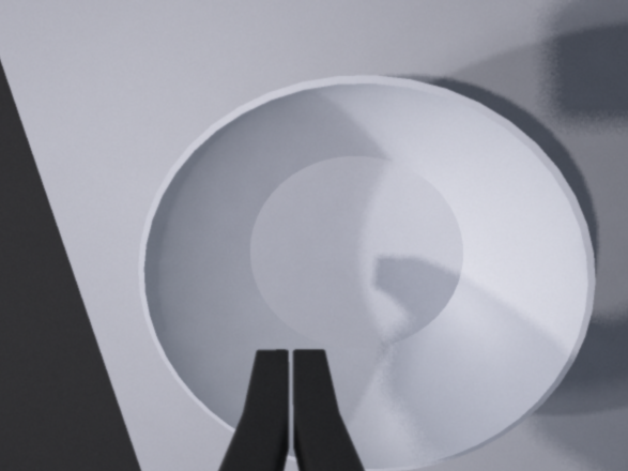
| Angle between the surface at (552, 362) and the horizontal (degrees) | 76° |
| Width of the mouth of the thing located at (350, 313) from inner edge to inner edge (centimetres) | 17.8 centimetres |
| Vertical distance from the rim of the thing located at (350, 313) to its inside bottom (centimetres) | 5.0 centimetres |
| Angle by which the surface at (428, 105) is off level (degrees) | 63° |
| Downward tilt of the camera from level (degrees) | 67° |
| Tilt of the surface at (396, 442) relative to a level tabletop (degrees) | 67° |
